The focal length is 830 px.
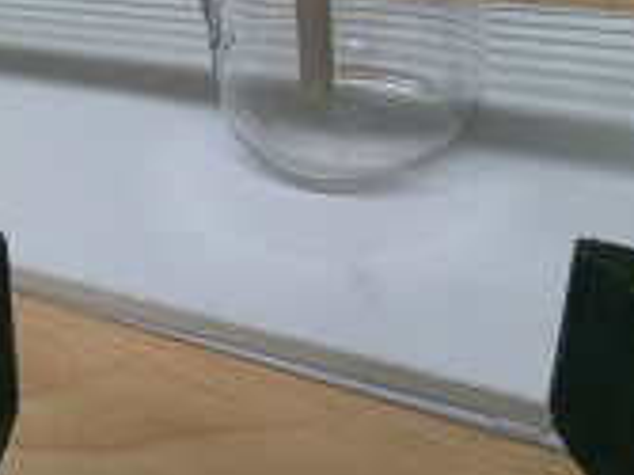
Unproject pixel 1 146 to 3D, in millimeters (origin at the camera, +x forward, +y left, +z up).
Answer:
(257, 102, 30)

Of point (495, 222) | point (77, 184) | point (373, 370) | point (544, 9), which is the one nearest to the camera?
point (373, 370)

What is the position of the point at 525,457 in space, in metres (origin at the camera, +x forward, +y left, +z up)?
(0.183, -0.044, -0.048)

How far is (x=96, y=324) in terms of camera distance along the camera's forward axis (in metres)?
0.22

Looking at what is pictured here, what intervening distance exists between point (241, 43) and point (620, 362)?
5.25 inches

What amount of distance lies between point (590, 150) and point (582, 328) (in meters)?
0.15

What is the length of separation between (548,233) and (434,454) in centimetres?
6.1

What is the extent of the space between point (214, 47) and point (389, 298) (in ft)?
0.25

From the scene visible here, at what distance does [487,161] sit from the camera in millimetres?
229

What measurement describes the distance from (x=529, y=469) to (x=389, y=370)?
36 millimetres

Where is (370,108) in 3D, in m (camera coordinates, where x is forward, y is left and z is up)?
(0.203, -0.012, 0.031)

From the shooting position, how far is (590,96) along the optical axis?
0.25 meters

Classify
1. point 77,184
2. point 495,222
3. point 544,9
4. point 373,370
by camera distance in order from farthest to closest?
point 544,9 > point 77,184 > point 495,222 > point 373,370

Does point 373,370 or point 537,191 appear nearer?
point 373,370

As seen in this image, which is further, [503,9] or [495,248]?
[503,9]

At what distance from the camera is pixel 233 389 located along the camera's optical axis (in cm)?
20.1

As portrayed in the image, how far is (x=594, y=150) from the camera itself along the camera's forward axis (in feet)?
0.75

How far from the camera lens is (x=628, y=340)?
0.09m

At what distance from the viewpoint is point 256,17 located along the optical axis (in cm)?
18.8

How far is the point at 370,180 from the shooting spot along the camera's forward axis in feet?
0.75

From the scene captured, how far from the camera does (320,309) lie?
0.645 ft

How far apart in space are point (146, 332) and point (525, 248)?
0.323 feet

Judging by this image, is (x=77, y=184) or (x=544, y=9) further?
(x=544, y=9)
